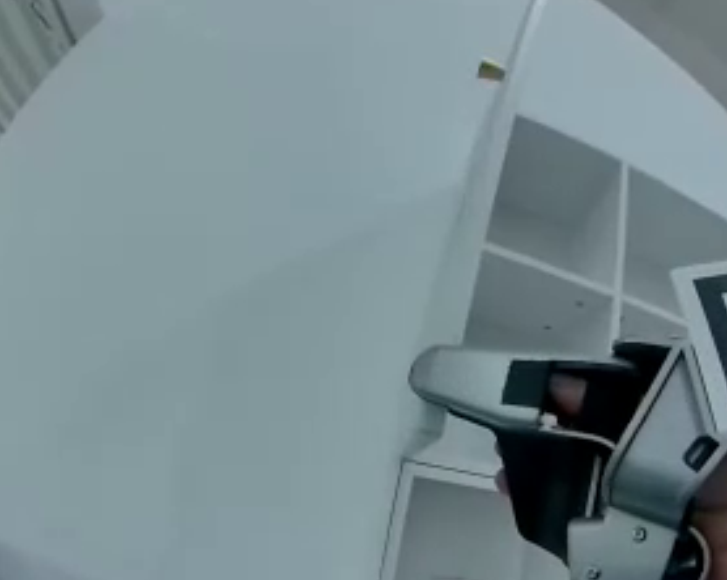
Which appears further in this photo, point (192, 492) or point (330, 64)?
point (330, 64)

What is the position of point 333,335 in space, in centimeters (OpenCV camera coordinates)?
(-5.8, 8.5, 76.9)

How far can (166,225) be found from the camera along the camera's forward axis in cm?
89.2

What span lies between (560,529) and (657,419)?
0.299ft

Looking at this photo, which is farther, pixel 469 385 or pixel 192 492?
pixel 192 492

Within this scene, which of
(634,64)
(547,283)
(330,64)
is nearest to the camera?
(547,283)

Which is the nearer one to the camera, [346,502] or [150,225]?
[346,502]

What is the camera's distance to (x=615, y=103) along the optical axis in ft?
3.65

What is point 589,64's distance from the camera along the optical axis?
1199mm

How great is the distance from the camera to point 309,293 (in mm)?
808

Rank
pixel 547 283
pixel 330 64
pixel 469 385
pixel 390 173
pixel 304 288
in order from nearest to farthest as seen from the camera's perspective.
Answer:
pixel 469 385, pixel 547 283, pixel 304 288, pixel 390 173, pixel 330 64

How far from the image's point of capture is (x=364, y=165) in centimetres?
94.1

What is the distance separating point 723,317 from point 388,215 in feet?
2.66

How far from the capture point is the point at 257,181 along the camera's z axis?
926 millimetres

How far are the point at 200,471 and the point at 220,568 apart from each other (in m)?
0.17

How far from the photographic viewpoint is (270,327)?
78.1 centimetres

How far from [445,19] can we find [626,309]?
1161 millimetres

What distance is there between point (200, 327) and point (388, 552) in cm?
56.1

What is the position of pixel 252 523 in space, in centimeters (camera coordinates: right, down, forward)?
(-21.6, 38.8, 63.3)

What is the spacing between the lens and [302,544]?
0.61 metres

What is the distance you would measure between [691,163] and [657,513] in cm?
145.3

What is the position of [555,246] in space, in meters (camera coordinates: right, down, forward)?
(0.427, -0.114, 0.840)

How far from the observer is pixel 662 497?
8.3 centimetres
